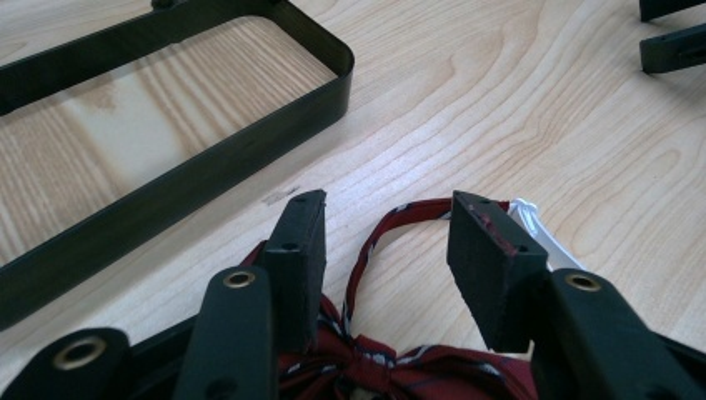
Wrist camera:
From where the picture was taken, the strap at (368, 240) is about 15 cm away.
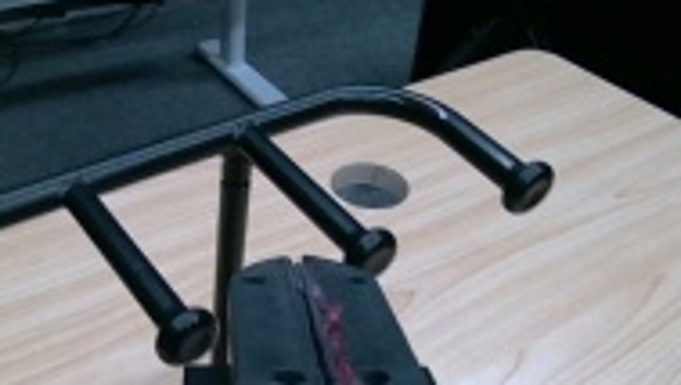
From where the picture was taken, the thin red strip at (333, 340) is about 9 cm away.
